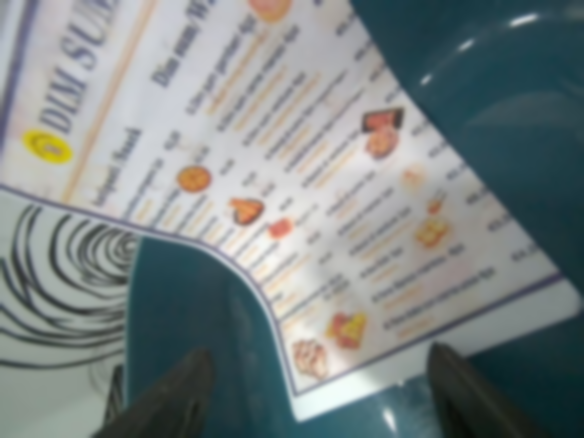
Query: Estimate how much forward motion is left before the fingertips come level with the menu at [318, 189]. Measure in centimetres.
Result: about 6.0 cm
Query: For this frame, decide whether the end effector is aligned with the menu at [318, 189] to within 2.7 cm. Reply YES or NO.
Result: NO
